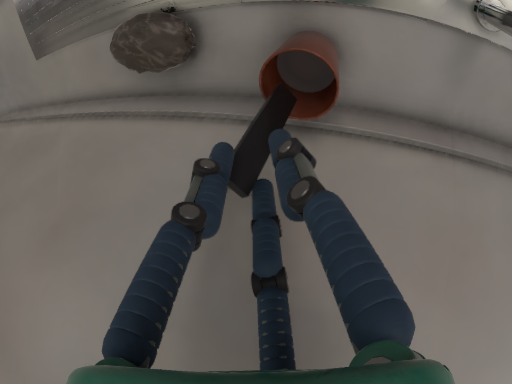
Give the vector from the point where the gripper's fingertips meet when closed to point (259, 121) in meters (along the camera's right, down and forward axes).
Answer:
(0.003, -0.041, 0.032)

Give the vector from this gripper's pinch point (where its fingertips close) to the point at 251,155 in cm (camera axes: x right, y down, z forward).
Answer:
(-0.3, -1.1, 2.0)

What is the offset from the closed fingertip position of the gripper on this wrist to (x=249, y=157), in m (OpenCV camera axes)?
(-0.004, -0.010, 0.018)

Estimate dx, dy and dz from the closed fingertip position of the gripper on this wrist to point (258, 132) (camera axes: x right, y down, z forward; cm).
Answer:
(0.2, -3.1, 2.9)

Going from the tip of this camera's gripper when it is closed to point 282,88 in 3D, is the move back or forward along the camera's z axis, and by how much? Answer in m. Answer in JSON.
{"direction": "forward", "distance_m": 0.060}

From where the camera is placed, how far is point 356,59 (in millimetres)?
266

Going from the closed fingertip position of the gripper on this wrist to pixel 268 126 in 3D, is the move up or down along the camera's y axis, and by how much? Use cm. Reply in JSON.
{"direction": "up", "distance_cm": 3.9}

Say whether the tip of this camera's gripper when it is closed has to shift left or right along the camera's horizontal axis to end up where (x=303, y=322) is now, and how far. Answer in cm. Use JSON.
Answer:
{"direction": "right", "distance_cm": 3.5}

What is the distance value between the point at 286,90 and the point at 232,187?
0.119 meters

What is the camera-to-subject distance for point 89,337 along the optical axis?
16.2 centimetres

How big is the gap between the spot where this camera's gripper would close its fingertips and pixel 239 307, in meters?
0.106

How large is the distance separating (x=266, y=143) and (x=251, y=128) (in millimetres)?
17

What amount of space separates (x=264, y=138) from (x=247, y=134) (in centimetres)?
1.7

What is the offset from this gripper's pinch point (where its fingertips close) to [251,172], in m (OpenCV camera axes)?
(-0.003, 0.001, 0.016)

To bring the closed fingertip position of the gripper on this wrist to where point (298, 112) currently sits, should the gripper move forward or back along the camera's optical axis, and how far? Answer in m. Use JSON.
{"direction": "forward", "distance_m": 0.095}

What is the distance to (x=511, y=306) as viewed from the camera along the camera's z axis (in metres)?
0.131

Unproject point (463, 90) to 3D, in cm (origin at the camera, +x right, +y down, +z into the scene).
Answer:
(27.2, -13.3, 23.2)

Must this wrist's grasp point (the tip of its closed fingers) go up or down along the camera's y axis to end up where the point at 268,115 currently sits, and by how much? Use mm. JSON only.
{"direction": "up", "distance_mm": 49}

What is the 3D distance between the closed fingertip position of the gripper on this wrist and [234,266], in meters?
0.087

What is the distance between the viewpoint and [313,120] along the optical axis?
306 millimetres
